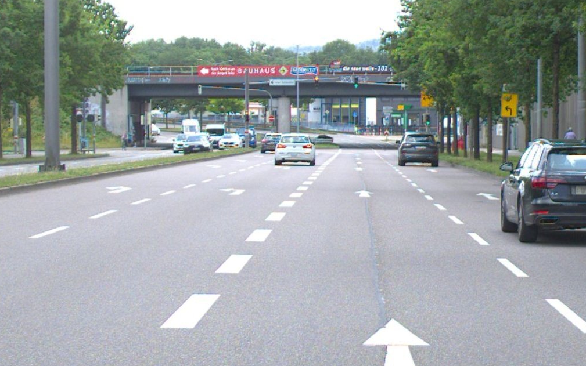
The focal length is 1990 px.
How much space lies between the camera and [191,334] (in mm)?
14475

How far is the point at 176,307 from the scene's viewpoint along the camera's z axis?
16713mm

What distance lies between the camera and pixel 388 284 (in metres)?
19.6

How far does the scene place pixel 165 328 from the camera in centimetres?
1499
